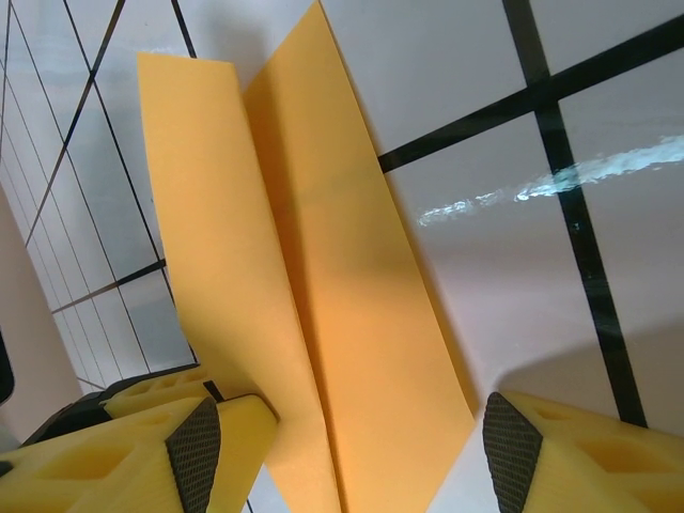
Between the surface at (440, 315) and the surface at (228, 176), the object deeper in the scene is the surface at (228, 176).
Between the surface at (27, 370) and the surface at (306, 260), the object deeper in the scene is the surface at (27, 370).
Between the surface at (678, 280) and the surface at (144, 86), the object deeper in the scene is the surface at (144, 86).
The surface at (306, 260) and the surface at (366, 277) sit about 0.9 in from each other.
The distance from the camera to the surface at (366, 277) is 4.3 in.
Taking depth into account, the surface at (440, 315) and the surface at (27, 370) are 27.9 in apart.
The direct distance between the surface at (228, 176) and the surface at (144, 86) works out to 1.3 in.
